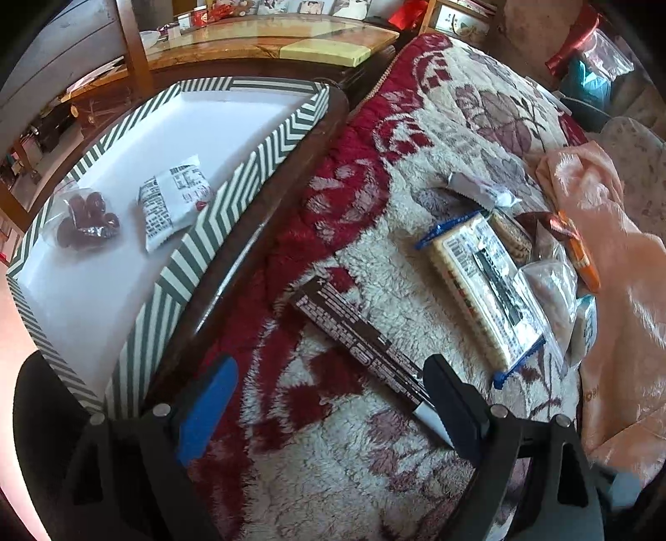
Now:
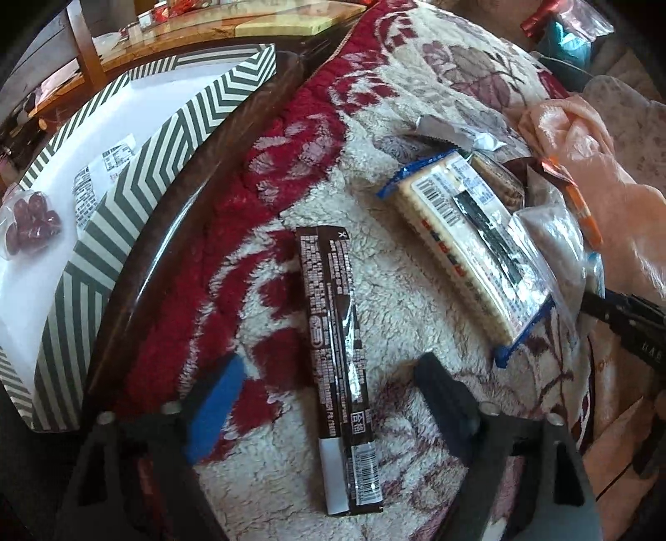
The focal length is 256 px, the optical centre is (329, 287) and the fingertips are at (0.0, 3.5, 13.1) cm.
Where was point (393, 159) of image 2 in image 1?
[427, 212]
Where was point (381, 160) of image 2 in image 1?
[419, 214]
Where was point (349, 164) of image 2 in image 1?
[393, 215]
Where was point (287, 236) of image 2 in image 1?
[342, 273]
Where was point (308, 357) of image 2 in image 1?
[355, 371]
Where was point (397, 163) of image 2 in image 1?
[431, 217]
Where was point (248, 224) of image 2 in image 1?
[308, 258]
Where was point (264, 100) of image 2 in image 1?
[318, 140]
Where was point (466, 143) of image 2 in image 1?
[489, 203]
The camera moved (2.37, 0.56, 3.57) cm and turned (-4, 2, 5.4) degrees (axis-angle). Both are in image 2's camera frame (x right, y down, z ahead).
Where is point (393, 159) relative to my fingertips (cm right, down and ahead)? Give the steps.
In image 1: (427, 212)
Lens distortion: too large to triangulate
Estimated depth ≈ 15.4 cm
Right of the camera ≈ 4.3 cm
Down from the camera ≈ -8.7 cm
Offset = (right, down, depth) - fingertips = (4.3, -8.7, 15.4) - (0.0, 3.5, 13.1) = (4.3, -12.2, 2.3) cm
Between the fingers? no
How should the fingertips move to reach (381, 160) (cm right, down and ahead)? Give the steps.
In image 1: (419, 214)
Lens distortion: too large to triangulate
Estimated depth ≈ 15.1 cm
Right of the camera ≈ 3.4 cm
Down from the camera ≈ -8.3 cm
Offset = (right, down, depth) - fingertips = (3.4, -8.3, 15.1) - (0.0, 3.5, 13.1) = (3.4, -11.8, 2.0) cm
Between the fingers? no
